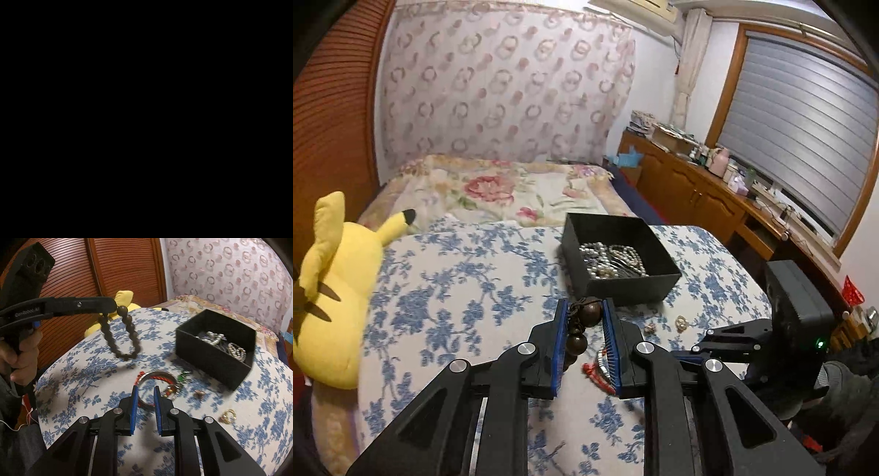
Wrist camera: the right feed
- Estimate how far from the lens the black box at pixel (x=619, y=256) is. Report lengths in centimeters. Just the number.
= 33.9
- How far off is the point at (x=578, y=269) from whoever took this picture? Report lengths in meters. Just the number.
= 0.264
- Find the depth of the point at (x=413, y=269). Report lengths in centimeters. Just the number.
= 23.3
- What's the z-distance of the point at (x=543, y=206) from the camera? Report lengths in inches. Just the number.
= 38.3
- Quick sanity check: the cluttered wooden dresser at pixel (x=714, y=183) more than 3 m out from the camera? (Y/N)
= N
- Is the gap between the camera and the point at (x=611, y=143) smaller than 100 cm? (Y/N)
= N
